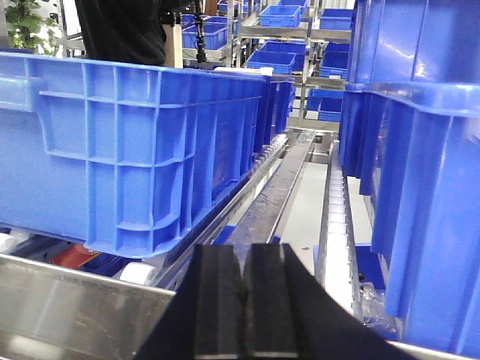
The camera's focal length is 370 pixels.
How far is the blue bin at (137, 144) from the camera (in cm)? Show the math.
True size ≈ 16.1 cm
Endpoints: (127, 256), (145, 66)
Apparent size = sqrt((145 - 127)^2 + (256 - 66)^2) = 191 px
Distance = focal length * true size / apparent size = 370 * 16.1 / 191 = 31.2 cm
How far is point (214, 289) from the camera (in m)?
0.088
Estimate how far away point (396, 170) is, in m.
0.308
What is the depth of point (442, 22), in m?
0.592
